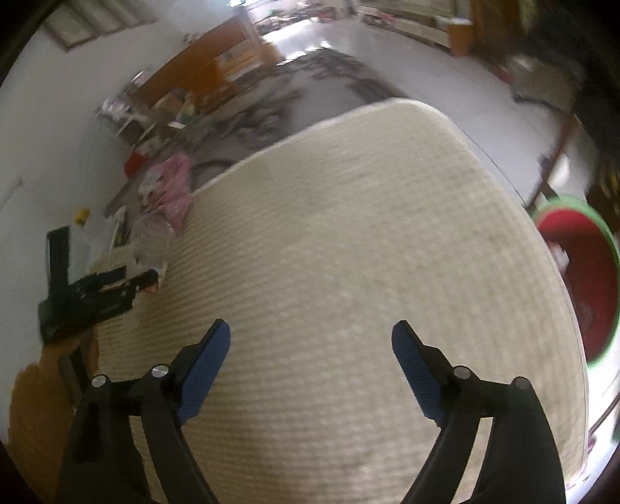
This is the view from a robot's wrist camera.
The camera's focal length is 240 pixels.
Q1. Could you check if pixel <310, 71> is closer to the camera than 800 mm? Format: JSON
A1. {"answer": true}

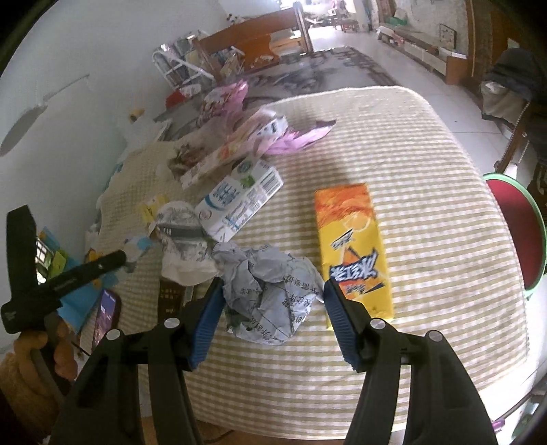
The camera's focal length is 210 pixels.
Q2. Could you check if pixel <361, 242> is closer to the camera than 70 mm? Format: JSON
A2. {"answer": false}

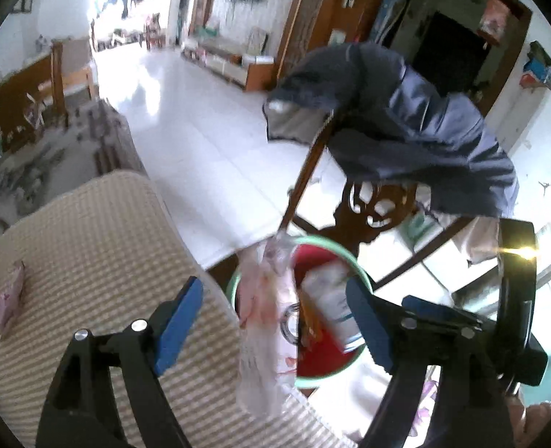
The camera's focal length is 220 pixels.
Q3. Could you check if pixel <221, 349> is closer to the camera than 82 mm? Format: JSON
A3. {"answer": false}

